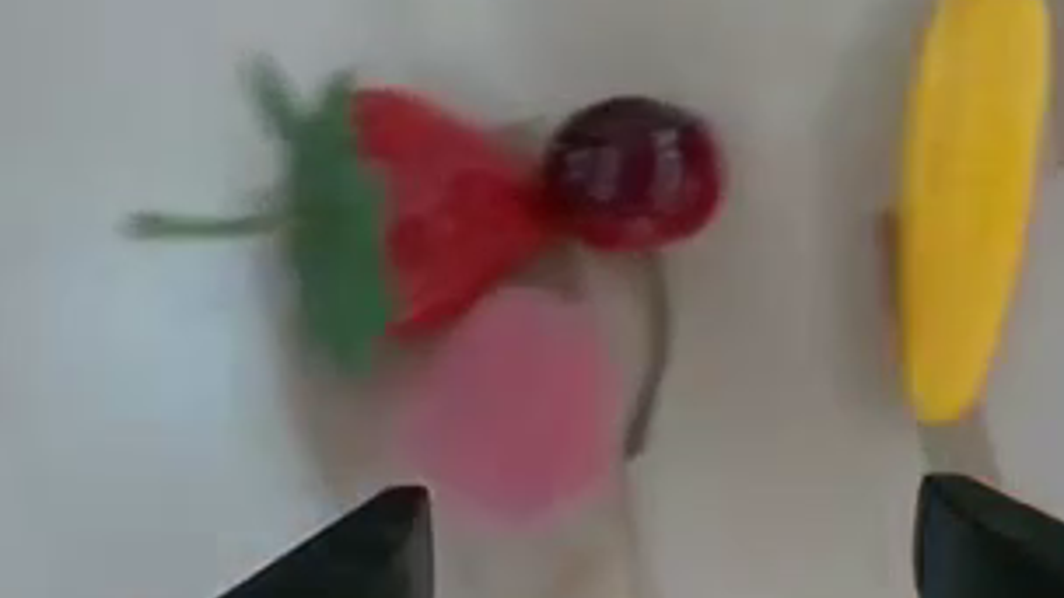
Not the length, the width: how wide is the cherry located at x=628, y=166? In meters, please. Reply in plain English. Width-wise, the cherry located at x=628, y=166 comes in at 0.024 m.
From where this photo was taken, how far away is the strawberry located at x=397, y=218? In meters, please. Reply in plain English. The strawberry located at x=397, y=218 sits 0.136 m from the camera.
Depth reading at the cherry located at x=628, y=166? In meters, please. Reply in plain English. From the lens, the cherry located at x=628, y=166 is about 0.146 m away.
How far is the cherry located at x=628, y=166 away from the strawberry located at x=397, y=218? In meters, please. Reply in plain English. As the crow flies, the cherry located at x=628, y=166 to the strawberry located at x=397, y=218 is 0.031 m.
